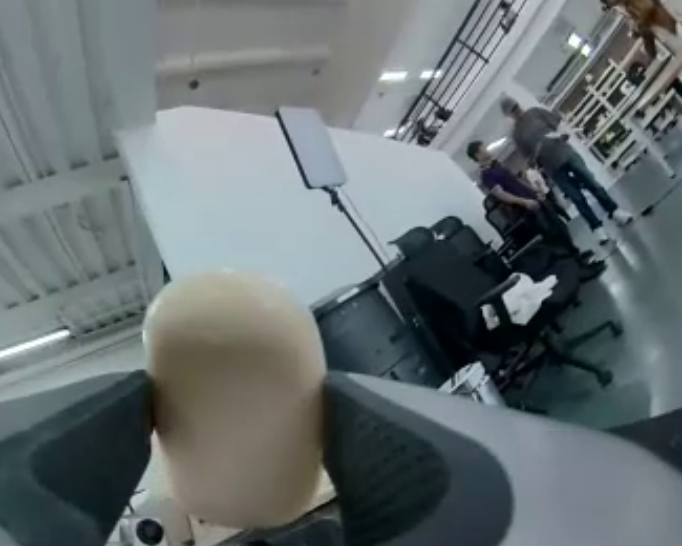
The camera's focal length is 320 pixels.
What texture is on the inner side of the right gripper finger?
It has a dark, ridged texture.
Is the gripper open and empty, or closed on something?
Closed on a beige, rounded object
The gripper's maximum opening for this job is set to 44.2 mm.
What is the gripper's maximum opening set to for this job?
44.2 mm
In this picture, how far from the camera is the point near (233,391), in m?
I'd estimate 0.09 m.
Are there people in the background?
Yes, there are people in the background on the right.
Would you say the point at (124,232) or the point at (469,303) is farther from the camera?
It would be the point at (124,232).
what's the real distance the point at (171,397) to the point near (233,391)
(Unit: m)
About 0.02 m apart.
